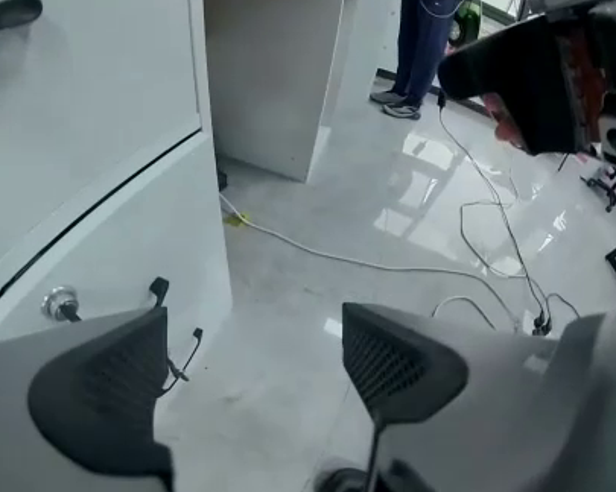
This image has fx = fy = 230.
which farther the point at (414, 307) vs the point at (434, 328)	the point at (414, 307)
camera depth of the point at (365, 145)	1066 millimeters
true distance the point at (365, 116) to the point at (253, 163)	896 millimeters
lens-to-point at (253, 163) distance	799 millimeters
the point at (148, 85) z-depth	82 millimeters
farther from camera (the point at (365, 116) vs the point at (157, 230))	the point at (365, 116)
